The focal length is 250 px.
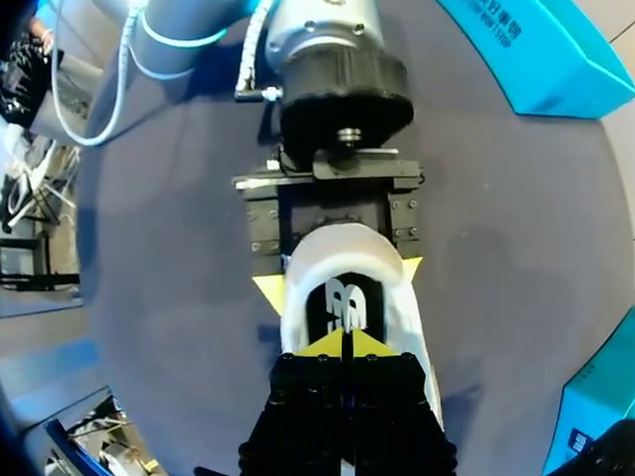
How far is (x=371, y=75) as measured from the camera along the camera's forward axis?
0.287 ft

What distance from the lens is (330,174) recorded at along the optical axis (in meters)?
0.152

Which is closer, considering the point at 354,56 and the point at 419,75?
the point at 354,56

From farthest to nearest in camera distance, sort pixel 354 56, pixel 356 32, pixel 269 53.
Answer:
1. pixel 269 53
2. pixel 356 32
3. pixel 354 56

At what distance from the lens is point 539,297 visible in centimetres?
19.7

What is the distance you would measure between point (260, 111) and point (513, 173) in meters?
0.288

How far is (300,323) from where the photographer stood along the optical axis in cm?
12.0

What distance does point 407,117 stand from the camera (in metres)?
0.108

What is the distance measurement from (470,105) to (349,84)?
22.9 centimetres

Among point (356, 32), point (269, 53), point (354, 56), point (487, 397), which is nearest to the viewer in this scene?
point (354, 56)

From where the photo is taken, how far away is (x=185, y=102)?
242mm

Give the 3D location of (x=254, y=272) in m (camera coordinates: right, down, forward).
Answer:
(-0.041, 0.022, 0.157)

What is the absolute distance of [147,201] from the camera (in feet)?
0.766

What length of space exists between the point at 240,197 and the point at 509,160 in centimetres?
29.3

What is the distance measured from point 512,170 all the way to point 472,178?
64 mm

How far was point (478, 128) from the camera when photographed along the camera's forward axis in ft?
0.712

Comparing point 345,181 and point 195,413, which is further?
point 195,413

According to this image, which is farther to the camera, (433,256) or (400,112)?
(433,256)

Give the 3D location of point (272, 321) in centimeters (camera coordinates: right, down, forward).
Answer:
(-4.2, 7.5, 21.5)

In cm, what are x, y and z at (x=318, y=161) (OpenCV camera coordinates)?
(0.0, -4.8, 15.1)

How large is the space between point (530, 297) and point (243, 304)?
12.06 inches

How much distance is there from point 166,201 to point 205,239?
68mm

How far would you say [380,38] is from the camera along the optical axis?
0.140 meters
